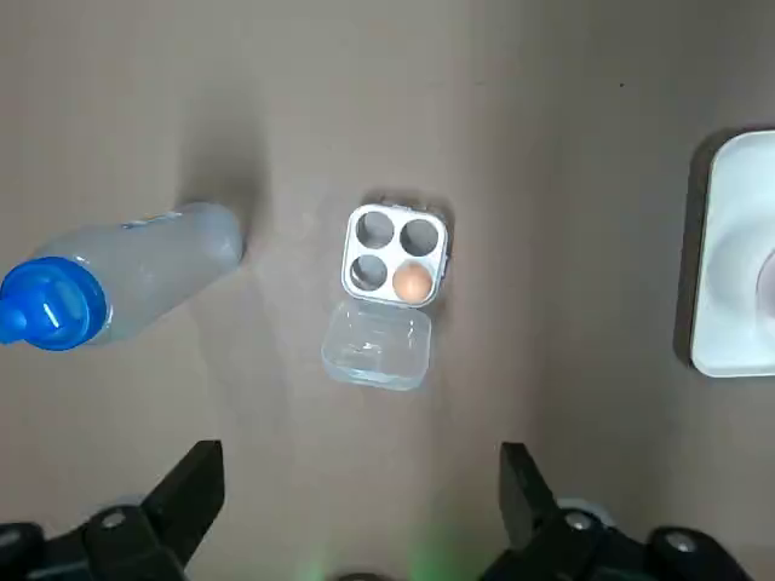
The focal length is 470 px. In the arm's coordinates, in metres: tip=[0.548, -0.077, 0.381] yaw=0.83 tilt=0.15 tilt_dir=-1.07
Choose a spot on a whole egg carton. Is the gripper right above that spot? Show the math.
Whole egg carton: pixel (397, 251)
Going straight down, the gripper lands at: (403, 256)
Gap right in the picture ~ -0.005 m
Gap up in the picture ~ 0.006 m
Picture right, in the arm's axes = (cos(yaw), sin(yaw)) = (cos(0.83), sin(0.83)) = (0.675, 0.738)
Picture up, in the arm's axes = (-sin(yaw), cos(yaw)) = (-0.738, 0.675)
Move = gap right * picture right + gap up * picture up = -0.005 * (0.675, 0.738) + 0.006 * (-0.738, 0.675) = (-0.008, 0.000) m
Goal = tip + move = (0.548, -0.077) + (-0.008, 0.000) = (0.540, -0.077) m
Length of the move = sqrt((-0.008)**2 + 0.000**2) = 0.008 m
Lined up (within 0.02 m)? 0.008 < 0.02, so yes
